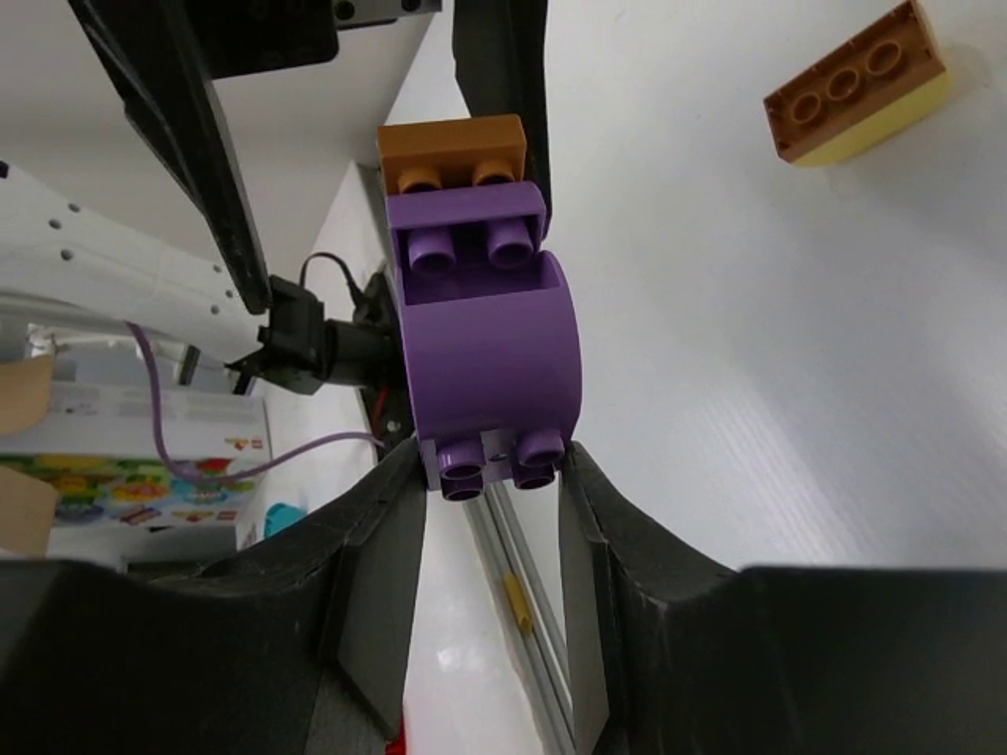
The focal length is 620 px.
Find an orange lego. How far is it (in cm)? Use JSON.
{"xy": [463, 153], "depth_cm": 13.0}
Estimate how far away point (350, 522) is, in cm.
9.4
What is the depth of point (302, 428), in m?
0.800
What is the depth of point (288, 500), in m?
0.813
